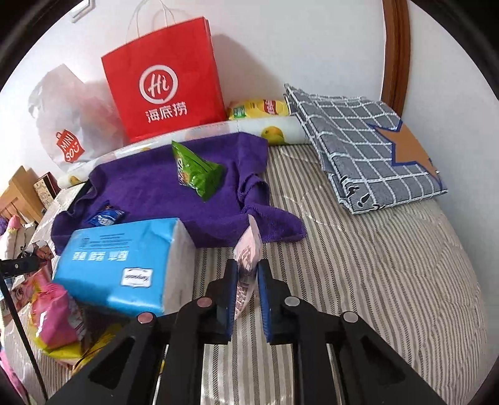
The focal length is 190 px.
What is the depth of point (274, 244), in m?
0.202
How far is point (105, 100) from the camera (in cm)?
32.6
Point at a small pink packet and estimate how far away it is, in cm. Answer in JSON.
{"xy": [248, 248], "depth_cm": 12.8}
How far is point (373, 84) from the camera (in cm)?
35.7
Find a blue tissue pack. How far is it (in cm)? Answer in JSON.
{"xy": [132, 269], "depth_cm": 12.4}
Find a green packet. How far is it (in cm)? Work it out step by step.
Location: (201, 174)
Opposite edges: (184, 185), (199, 156)
Apparent span = sqrt((199 - 184)^2 + (185 - 156)^2) = 33 px
Physical span: about 4.4 cm
Distance = focal length * physical span / apparent span = 190 * 4.4 / 33 = 25.3 cm
